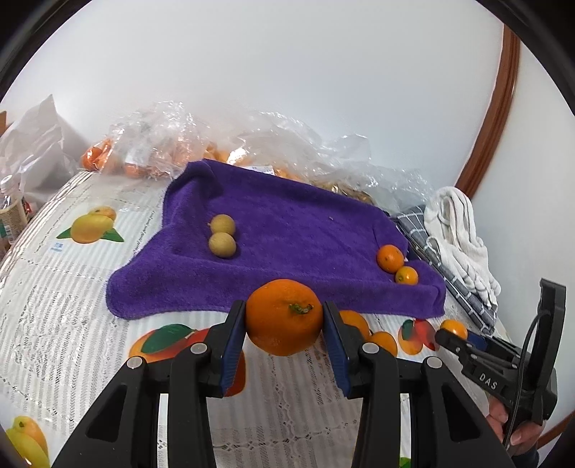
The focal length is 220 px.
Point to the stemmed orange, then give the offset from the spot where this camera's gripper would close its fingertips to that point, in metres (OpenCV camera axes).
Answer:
(284,317), offset (0.000, -0.005, -0.035)

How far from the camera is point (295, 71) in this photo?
12.45 inches

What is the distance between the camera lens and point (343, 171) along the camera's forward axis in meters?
0.39

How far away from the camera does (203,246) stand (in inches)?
7.52

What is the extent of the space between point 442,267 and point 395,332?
0.720 feet

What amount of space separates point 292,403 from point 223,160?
12.75 inches

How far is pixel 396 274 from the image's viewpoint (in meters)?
0.27

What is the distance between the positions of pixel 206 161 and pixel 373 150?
37.3 cm

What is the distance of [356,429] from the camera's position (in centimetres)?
11.7

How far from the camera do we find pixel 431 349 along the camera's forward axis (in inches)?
7.98

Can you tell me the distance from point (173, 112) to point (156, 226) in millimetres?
200

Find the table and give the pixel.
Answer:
(72, 310)

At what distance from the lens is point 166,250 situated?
14.3 centimetres

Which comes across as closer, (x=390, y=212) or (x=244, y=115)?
(x=244, y=115)

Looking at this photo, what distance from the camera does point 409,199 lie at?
430 millimetres

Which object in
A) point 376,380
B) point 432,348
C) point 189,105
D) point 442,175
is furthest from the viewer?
point 442,175

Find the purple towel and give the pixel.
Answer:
[295,230]

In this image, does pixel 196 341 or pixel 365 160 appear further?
pixel 365 160

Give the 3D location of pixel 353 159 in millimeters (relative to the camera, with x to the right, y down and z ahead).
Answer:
(132, -174, 385)

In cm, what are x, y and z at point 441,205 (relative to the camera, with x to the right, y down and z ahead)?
(36.8, -10.5, 41.5)
